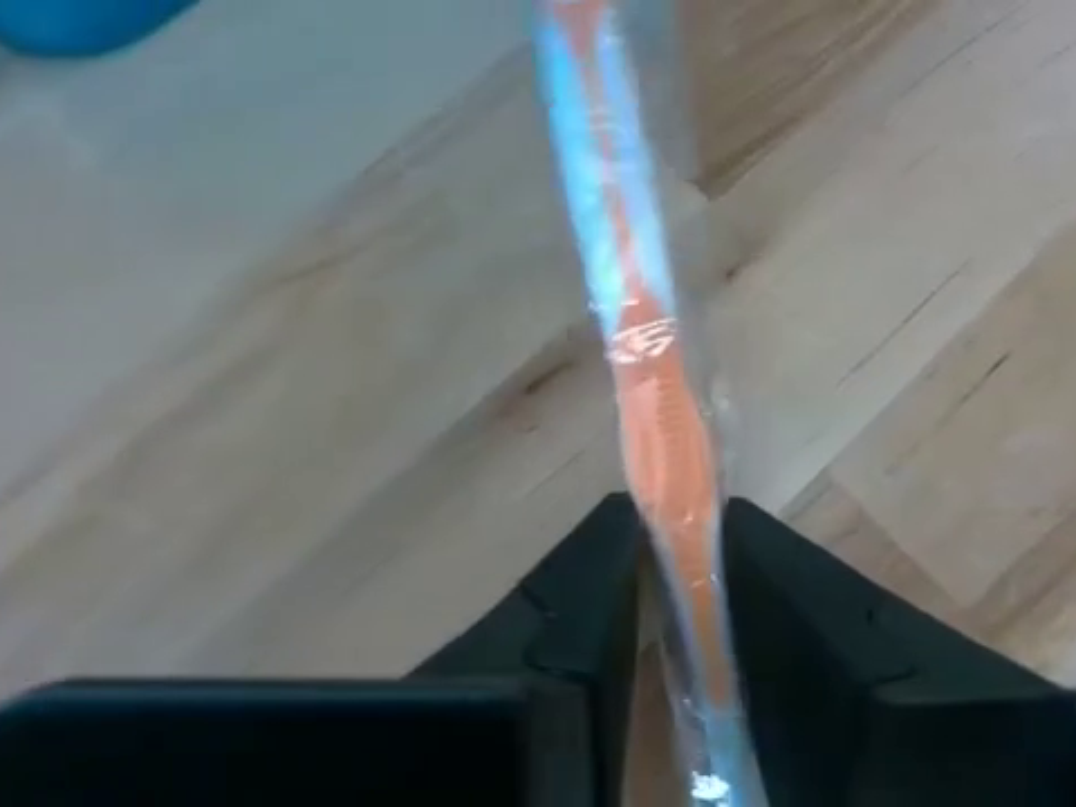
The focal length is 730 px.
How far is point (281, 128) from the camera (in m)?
0.109
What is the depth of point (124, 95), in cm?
10.9
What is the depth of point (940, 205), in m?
0.112
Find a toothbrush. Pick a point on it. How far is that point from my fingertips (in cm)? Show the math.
Where the fingertips would meet: at (674, 537), depth ≈ 11.0 cm
Toothbrush: at (590, 90), depth ≈ 10.6 cm
Ahead = object depth - fingertip depth = 10.6 - 11.0 = -0.4 cm
Right of the fingertips ≈ -1.3 cm
Down from the fingertips ≈ -6.6 cm
Total distance = √(ahead² + right² + down²) = √((-0.4)² + (-1.3)² + (-6.6)²) = 6.7 cm
